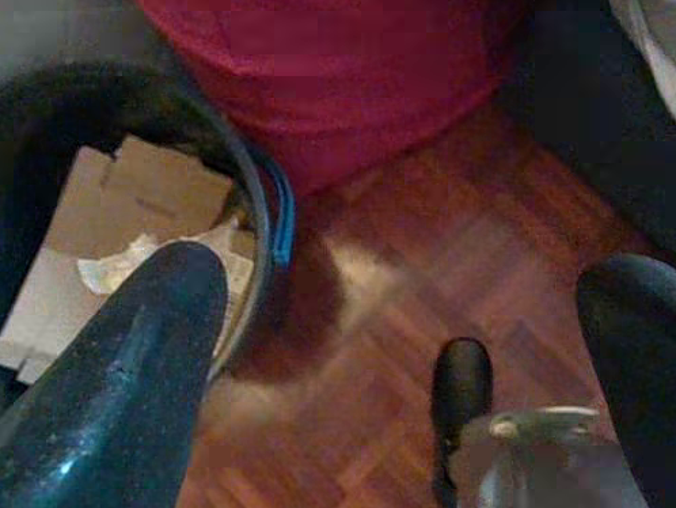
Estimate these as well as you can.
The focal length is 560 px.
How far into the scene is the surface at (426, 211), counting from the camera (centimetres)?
67.8 centimetres

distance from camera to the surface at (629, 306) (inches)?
3.3 inches

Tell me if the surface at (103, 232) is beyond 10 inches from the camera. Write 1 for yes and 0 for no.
1

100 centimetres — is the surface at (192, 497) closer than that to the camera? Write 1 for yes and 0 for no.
1

